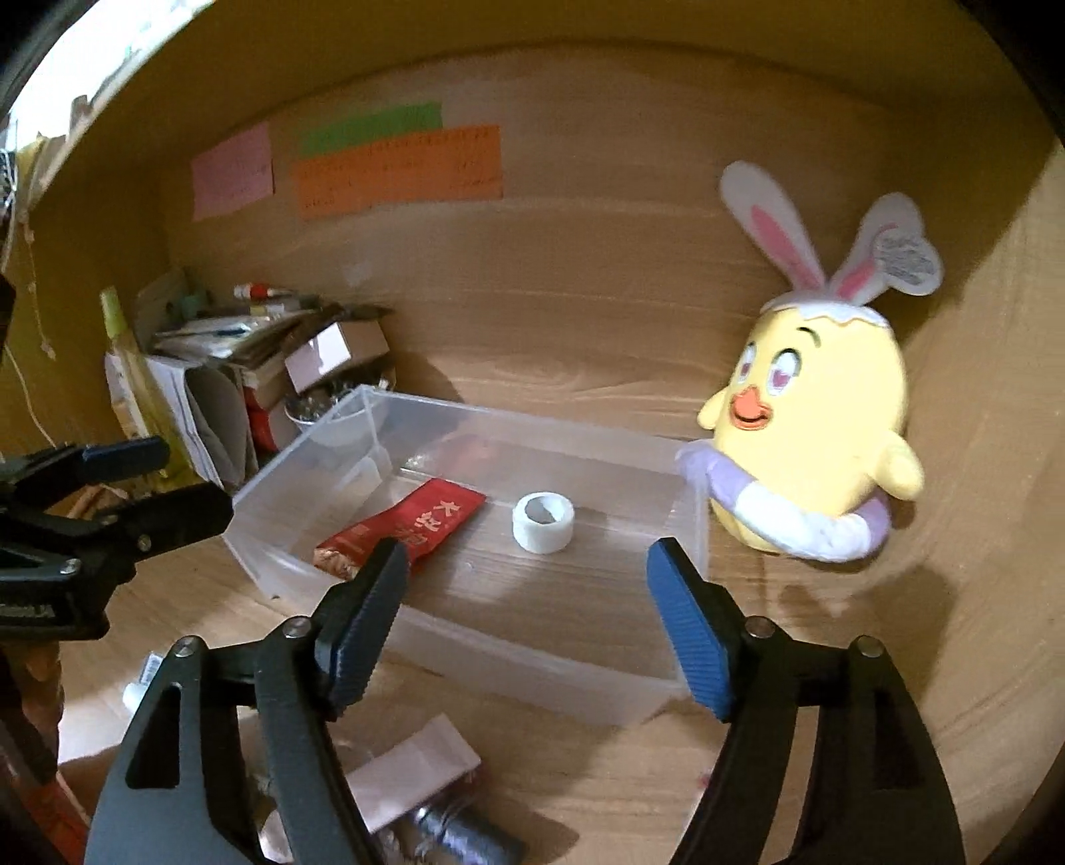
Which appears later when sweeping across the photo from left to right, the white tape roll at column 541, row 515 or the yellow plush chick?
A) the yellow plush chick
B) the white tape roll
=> A
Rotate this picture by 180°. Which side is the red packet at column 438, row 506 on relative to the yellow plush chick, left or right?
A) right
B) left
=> A
